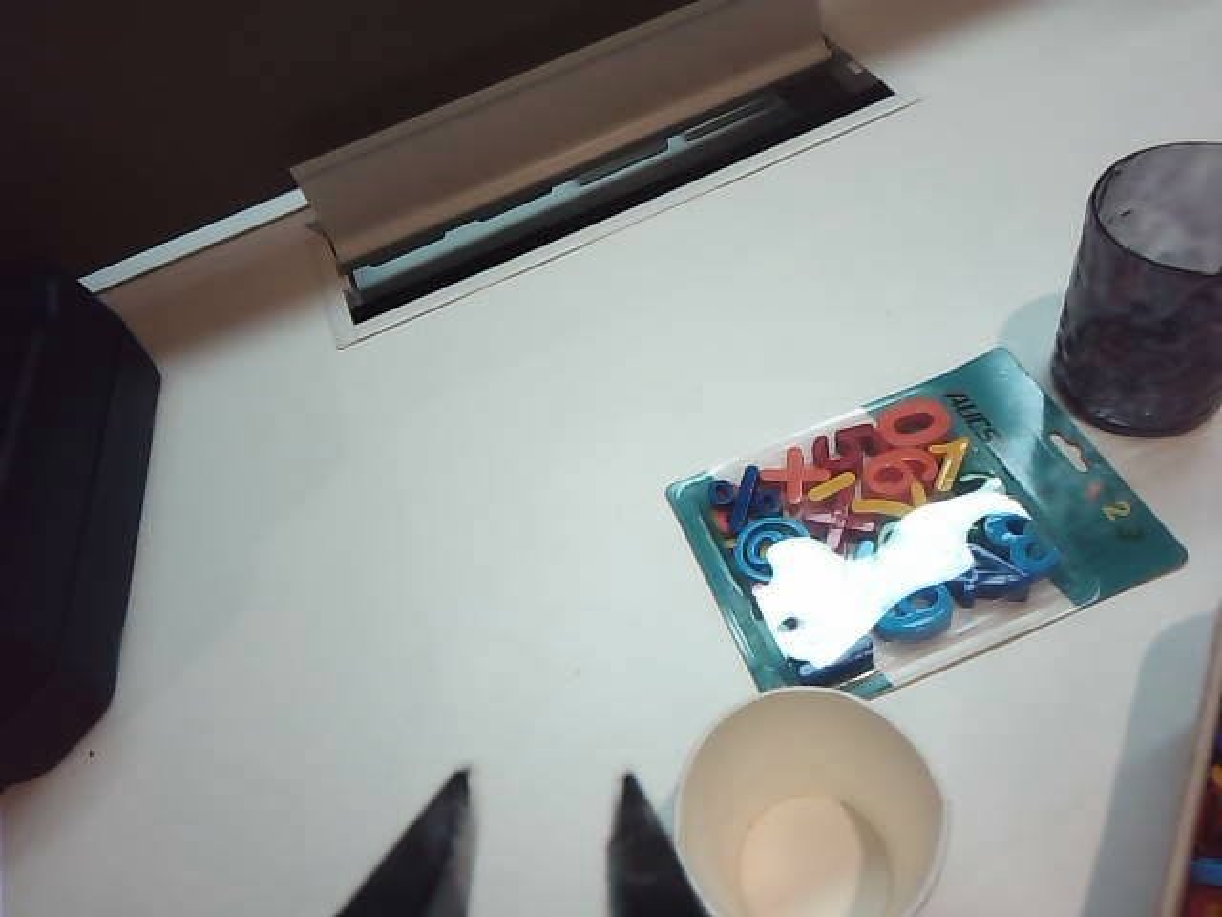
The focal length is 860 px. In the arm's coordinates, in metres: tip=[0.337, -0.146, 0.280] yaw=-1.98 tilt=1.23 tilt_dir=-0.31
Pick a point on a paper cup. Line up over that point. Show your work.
Paper cup: pixel (808, 803)
Where the gripper would land: below the picture
Offset right in the picture ≈ 0.018 m
Offset up in the picture ≈ 0.081 m
Picture right, in the arm's axes = (cos(yaw), sin(yaw)) = (cos(-1.98), sin(-1.98)) = (-0.398, -0.917)
Picture up, in the arm's axes = (-sin(yaw), cos(yaw)) = (0.917, -0.398)
Move = offset right * picture right + offset up * picture up = 0.018 * (-0.398, -0.917) + 0.081 * (0.917, -0.398) = (0.067, -0.049) m
New position = tip + move = (0.337, -0.146) + (0.067, -0.049) = (0.404, -0.195) m
Distance to move = sqrt(0.067^2 + (-0.049)^2) = 0.083 m
Lined up to begin with (within 0.02 m)? 0.083 >= 0.02, so no
